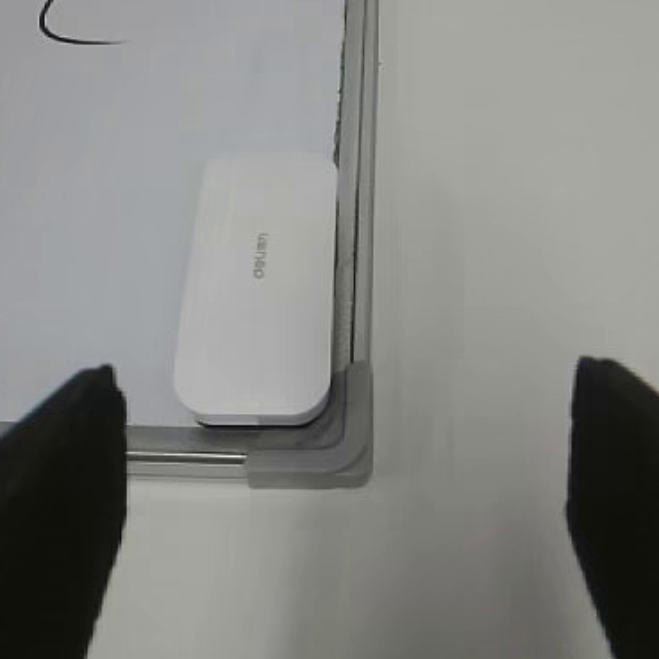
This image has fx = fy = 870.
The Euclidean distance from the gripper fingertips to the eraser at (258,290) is 0.234 m.
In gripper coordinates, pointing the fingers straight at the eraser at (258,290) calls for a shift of 0.032 m left and 0.091 m down.
